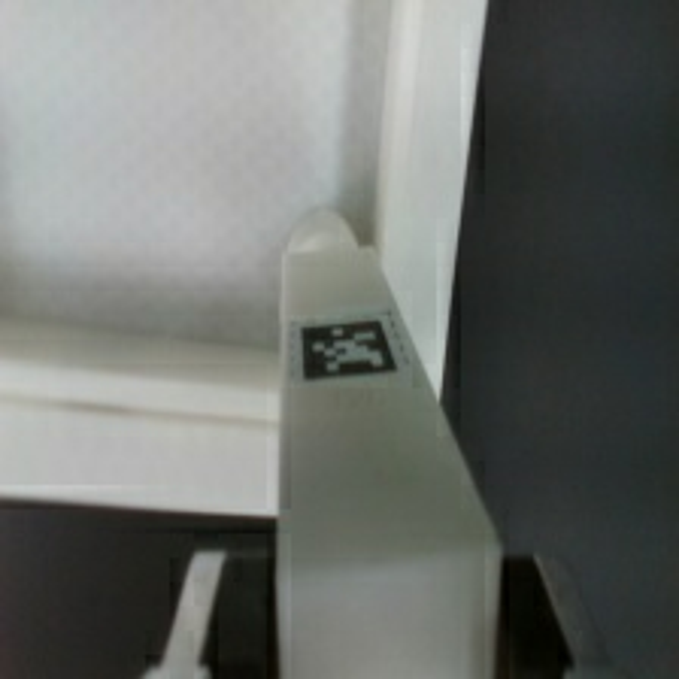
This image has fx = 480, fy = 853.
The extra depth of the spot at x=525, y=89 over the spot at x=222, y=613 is 11.9 centimetres.
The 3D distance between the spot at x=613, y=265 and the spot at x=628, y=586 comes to 9.9 centimetres.
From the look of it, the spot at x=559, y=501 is 23.2 centimetres from the camera.
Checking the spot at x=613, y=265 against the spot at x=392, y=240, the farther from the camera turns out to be the spot at x=613, y=265.
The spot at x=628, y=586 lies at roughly 24.6 centimetres from the camera.
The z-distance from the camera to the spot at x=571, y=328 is 21.6 centimetres.
